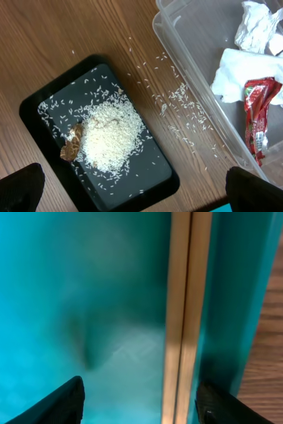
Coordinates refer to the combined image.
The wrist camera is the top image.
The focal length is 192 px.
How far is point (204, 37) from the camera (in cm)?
33.3
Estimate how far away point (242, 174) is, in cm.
8.4
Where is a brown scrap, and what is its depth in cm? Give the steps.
Pixel: (72, 144)
Edges: (65, 159), (82, 126)
Apparent size = √((82 − 65)² + (159 − 126)²) = 37 px
Physical size ≈ 6.6 cm
Distance from the camera = focal length × physical size ÷ apparent size = 192 × 6.6 ÷ 37 = 34.2 cm
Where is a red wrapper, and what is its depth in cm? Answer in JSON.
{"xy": [258, 114], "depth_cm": 29.5}
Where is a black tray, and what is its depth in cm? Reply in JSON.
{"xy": [150, 176], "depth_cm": 36.0}
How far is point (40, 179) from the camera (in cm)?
9.3
